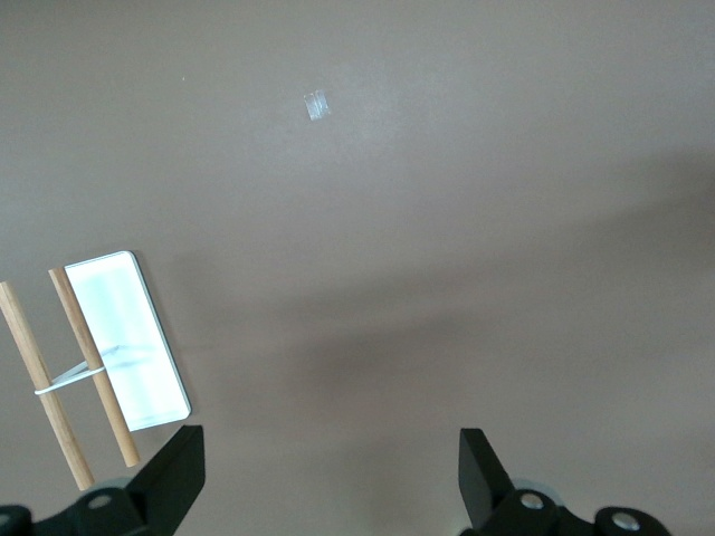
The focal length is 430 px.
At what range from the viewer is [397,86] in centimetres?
50.5

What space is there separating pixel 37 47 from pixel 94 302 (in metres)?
0.311

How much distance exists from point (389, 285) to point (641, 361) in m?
0.350

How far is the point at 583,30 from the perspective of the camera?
0.488 m

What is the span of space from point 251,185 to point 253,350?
0.215 meters

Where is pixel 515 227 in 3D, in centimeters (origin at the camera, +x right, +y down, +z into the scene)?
(19.1, -5.7, 53.5)

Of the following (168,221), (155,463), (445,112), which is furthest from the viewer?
(168,221)

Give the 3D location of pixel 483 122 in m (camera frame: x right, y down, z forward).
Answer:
(0.145, -0.178, 0.511)

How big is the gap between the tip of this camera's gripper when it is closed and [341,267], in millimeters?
393

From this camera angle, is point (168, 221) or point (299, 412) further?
point (299, 412)

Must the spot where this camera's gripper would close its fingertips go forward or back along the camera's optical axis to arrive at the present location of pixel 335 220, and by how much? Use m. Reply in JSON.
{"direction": "forward", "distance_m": 0.375}

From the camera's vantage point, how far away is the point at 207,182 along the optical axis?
533 mm

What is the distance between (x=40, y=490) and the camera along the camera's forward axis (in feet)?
2.059

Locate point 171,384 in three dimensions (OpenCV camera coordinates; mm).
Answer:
(-256, 151, 582)

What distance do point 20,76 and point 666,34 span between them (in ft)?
2.469

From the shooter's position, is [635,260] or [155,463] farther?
[635,260]

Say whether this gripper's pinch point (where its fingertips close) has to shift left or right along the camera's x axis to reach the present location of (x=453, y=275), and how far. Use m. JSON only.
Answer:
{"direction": "right", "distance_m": 0.127}

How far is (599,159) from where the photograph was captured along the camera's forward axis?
0.516 metres

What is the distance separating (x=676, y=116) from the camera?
504 millimetres

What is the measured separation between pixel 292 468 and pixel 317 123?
18.43 inches

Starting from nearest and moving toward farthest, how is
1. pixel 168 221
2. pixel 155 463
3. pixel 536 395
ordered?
pixel 155 463 < pixel 168 221 < pixel 536 395

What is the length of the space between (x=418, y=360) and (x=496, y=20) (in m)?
0.419

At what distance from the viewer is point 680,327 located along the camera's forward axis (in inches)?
21.92

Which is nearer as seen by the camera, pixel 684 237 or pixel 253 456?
pixel 684 237

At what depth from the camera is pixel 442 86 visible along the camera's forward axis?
50.4 centimetres

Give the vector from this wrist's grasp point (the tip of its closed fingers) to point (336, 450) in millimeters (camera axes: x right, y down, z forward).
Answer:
(-23, 187, 440)

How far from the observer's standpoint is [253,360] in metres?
0.579
